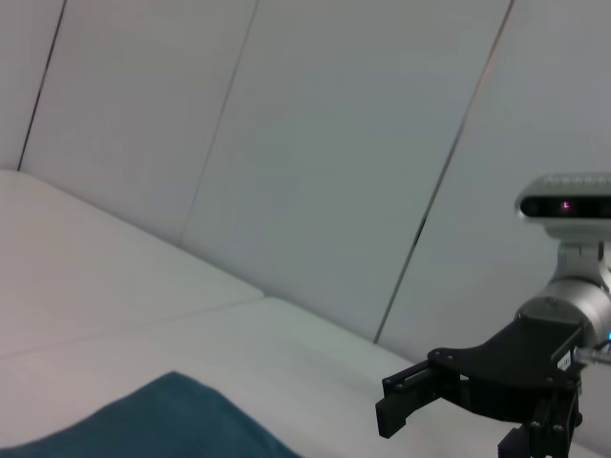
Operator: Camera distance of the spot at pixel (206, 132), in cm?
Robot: 98.3 centimeters
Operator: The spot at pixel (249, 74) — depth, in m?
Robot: 0.946 meters
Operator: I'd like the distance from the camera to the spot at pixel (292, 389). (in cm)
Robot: 61.4 centimeters
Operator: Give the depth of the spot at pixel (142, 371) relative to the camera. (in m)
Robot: 0.543 meters
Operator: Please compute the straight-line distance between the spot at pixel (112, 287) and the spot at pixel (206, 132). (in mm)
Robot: 362 millimeters
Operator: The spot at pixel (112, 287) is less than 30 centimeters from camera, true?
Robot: no
